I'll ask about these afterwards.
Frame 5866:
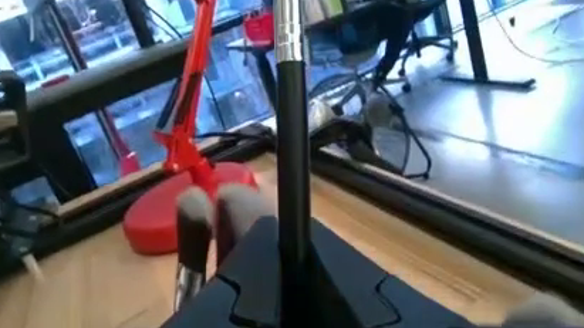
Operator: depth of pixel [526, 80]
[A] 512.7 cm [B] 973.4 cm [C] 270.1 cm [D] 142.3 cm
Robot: [C] 270.1 cm
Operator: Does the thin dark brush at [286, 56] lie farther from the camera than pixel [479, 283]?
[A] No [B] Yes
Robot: [A] No
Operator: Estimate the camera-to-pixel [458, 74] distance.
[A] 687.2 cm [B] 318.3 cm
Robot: [B] 318.3 cm
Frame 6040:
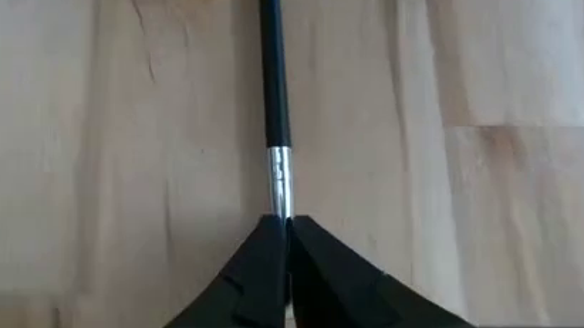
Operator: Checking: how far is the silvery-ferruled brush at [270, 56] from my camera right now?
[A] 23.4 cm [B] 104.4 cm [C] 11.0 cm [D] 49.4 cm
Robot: [C] 11.0 cm
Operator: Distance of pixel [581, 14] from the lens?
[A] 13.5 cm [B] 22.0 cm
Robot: [A] 13.5 cm
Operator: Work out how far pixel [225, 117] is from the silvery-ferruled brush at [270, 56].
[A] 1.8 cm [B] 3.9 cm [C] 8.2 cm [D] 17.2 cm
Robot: [A] 1.8 cm
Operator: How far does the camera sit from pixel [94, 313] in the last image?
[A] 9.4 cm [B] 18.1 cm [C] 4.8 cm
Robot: [A] 9.4 cm
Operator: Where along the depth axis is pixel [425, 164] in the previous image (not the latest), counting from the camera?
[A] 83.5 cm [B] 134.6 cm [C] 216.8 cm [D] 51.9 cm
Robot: [C] 216.8 cm
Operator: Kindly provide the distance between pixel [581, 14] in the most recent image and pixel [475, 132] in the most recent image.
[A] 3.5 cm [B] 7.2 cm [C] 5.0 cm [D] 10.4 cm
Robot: [C] 5.0 cm
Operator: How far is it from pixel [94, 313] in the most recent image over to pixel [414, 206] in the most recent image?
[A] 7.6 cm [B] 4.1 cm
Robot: [A] 7.6 cm
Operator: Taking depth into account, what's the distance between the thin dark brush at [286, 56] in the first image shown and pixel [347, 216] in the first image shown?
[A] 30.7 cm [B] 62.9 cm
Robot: [A] 30.7 cm
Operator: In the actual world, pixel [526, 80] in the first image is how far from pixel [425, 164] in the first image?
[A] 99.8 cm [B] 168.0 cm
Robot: [A] 99.8 cm
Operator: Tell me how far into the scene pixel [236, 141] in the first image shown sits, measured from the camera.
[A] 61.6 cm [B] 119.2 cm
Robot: [A] 61.6 cm
